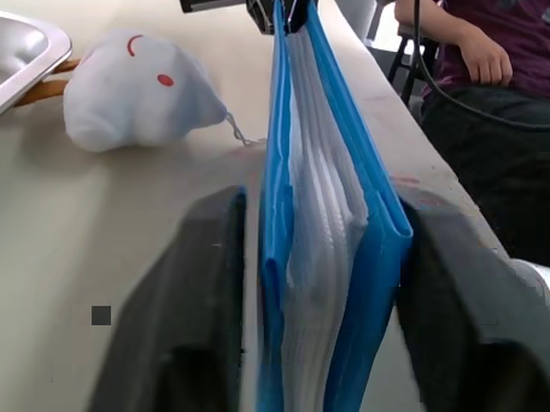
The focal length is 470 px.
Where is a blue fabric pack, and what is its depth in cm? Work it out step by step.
Location: (335, 233)
Opposite edges: (260, 220), (409, 224)
Apparent size = sqrt((409 - 260)^2 + (224 - 220)^2) = 149 px
Real size ≈ 2.5 cm
Depth = focal length * real size / apparent size = 470 * 2.5 / 149 = 7.9 cm
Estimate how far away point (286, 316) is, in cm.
8.2
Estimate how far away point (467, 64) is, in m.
0.999
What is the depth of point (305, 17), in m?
0.197
